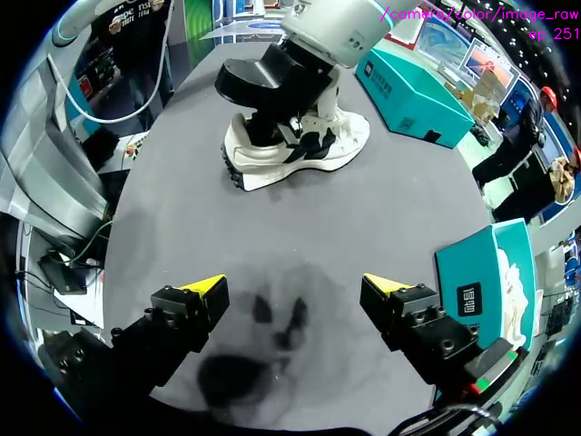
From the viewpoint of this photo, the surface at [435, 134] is 420 mm away.
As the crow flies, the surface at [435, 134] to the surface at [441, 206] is 234 mm.
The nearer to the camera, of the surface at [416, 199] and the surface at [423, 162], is the surface at [416, 199].
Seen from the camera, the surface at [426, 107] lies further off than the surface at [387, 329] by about 274 mm.
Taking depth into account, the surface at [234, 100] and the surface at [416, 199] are 377 mm apart.
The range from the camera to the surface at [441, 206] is 353 mm.
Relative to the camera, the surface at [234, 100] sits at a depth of 162 mm.
